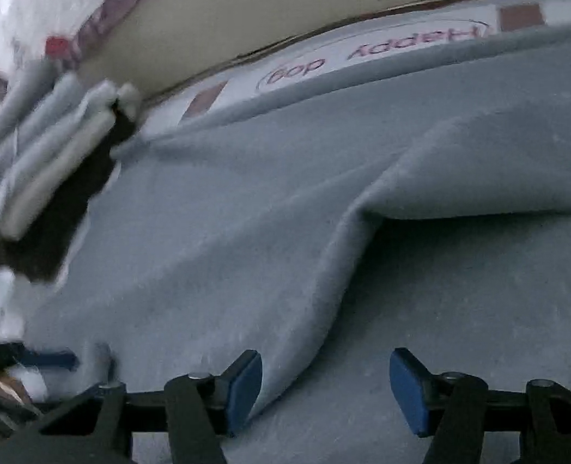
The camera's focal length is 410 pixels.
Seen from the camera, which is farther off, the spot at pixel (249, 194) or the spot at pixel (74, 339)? the spot at pixel (74, 339)
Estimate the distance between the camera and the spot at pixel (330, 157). about 29.1 centimetres
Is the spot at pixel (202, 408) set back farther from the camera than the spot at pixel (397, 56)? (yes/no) no
